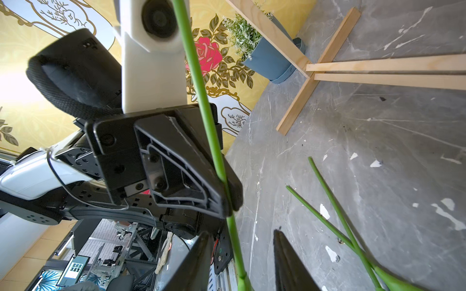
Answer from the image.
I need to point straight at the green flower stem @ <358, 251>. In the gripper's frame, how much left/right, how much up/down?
Right by 130 mm / down by 88 mm.

